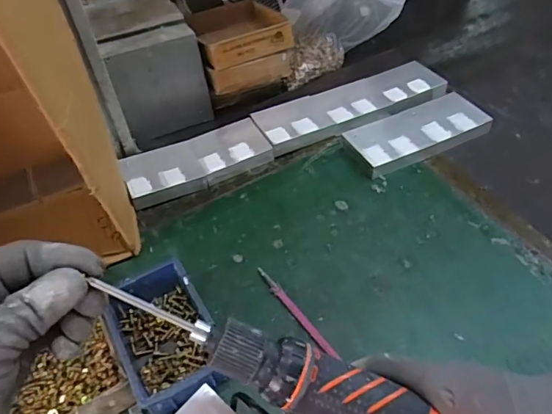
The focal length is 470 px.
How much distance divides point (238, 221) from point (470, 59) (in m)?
0.555

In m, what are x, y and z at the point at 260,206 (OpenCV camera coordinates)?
(-0.020, 0.000, 0.642)

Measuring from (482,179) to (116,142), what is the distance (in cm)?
52.1

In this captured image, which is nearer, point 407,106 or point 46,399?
point 46,399

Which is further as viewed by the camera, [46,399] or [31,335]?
[46,399]

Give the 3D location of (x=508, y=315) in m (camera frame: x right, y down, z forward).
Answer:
(0.249, 0.116, 0.506)

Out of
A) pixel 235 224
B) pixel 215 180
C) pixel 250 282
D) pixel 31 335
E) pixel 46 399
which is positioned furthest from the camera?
pixel 215 180

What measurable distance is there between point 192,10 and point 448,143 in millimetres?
509

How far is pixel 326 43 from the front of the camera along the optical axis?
0.827 meters

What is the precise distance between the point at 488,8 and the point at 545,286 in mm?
708

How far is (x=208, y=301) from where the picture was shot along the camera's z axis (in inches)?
21.50

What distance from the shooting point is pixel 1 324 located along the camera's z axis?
0.783ft

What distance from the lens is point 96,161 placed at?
509mm

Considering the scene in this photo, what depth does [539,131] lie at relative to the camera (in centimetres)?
71.2

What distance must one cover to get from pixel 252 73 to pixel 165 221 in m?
0.274

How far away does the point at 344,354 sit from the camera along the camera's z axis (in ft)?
1.610

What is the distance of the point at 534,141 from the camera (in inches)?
27.67

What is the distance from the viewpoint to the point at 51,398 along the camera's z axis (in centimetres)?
46.7

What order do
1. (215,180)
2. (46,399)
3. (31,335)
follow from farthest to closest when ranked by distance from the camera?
(215,180) → (46,399) → (31,335)

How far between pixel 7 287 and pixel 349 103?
1.959 feet

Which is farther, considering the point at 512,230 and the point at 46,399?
the point at 512,230

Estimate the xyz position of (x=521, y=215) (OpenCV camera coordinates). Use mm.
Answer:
(312, 11, 600)

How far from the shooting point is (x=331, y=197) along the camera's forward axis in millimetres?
648
